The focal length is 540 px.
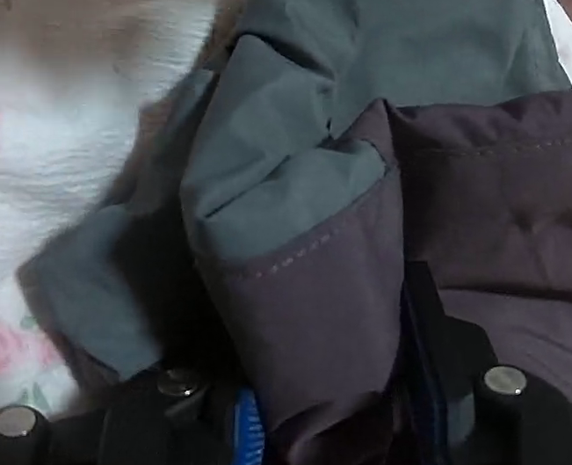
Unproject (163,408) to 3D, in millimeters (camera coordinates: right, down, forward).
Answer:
(-19, 27, 79)

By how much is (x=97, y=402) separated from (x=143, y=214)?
1.41 inches

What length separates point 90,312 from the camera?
88 mm

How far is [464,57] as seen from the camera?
0.447ft

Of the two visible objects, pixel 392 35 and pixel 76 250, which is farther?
pixel 392 35

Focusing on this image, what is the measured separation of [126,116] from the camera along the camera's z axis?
0.103 m

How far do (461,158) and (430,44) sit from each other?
37 mm

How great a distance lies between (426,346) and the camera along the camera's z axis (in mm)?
90

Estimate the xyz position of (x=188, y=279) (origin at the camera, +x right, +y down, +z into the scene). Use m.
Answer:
(-0.017, 0.008, 0.093)

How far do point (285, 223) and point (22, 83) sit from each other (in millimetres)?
57

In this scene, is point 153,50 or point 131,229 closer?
point 131,229

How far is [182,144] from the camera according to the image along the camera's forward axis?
10.1cm

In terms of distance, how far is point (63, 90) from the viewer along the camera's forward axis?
0.317ft

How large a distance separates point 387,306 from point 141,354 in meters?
0.043

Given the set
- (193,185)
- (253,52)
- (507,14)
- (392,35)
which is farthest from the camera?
(507,14)

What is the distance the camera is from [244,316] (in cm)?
8.0

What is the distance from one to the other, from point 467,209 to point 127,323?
7.5 centimetres

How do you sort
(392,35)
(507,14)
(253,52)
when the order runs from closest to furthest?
(253,52)
(392,35)
(507,14)

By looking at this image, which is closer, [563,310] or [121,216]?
[121,216]

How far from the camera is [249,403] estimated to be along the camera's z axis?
0.086 metres

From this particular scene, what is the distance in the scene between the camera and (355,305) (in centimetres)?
8.5

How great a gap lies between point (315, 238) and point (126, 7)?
0.245 feet

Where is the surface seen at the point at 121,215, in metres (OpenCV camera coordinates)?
(-0.028, -0.002, 0.090)
